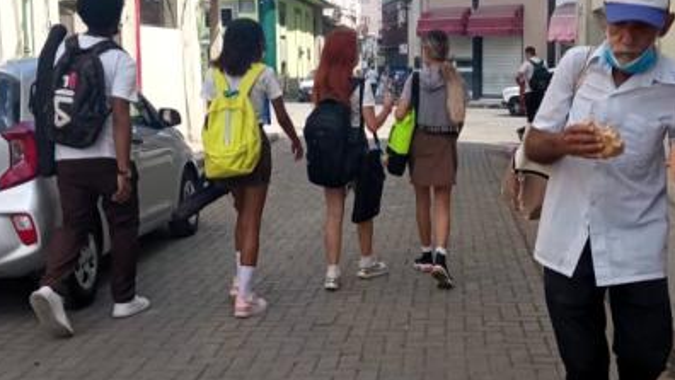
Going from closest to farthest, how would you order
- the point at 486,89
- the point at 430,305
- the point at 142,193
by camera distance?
the point at 430,305, the point at 142,193, the point at 486,89

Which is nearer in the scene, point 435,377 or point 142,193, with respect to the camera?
point 435,377

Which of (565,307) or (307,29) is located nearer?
(565,307)

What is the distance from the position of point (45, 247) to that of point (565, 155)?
408 cm

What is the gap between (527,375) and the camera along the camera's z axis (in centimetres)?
535

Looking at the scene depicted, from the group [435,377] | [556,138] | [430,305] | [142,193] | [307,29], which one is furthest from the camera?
[307,29]

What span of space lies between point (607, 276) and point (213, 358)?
113 inches

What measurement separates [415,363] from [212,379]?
3.48 ft

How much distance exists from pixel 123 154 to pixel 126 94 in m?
0.35

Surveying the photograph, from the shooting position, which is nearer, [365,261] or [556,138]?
[556,138]

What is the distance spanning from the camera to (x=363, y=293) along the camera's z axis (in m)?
7.30

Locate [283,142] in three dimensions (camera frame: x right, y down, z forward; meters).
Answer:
(-1.07, -0.95, 21.54)

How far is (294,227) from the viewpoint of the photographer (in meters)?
10.3

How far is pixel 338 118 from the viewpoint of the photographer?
7194mm

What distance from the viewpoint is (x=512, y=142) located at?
21.9 m

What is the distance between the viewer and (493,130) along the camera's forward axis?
84.4 ft

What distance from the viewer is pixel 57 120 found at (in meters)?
6.28

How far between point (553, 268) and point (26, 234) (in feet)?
12.7

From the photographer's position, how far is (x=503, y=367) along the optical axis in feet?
18.1

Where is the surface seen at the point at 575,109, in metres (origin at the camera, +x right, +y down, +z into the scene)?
(0.80, -0.27, 3.56)

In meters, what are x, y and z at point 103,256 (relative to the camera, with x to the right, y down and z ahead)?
(-1.67, 0.48, 7.75)

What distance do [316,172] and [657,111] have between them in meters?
3.89

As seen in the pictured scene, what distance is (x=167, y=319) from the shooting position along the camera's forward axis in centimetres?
670
